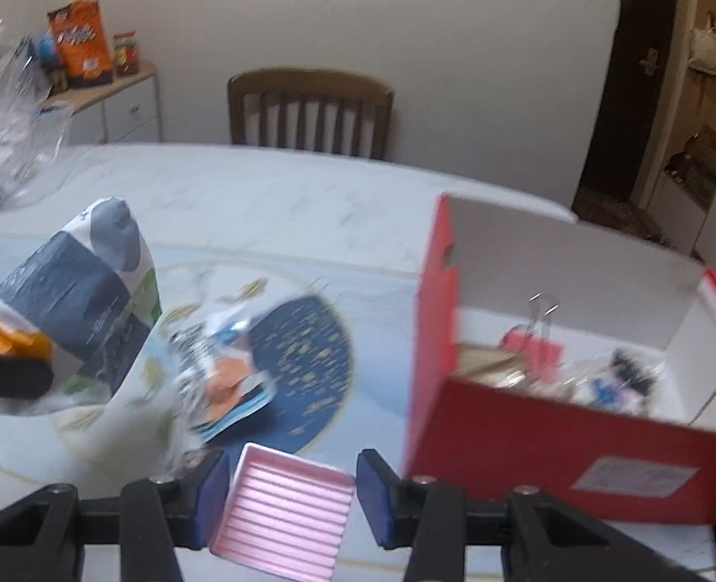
From the viewpoint of this shot, is the spot at pixel <253, 131> under 50cm away? (yes/no) Answer: no
Say which is more distant from the camera: the spot at pixel <392, 106> or the spot at pixel <515, 400>. Answer: the spot at pixel <392, 106>
camera to the spot at pixel <471, 299> distance pls
A rough figure will do. Answer: around 43cm
camera to the spot at pixel <534, 415> distance pls
A rough figure will do. Answer: around 21cm
How far does the spot at pixel <534, 415> sit from the spot at pixel <471, 299>? A rough figure will do. Answer: around 22cm
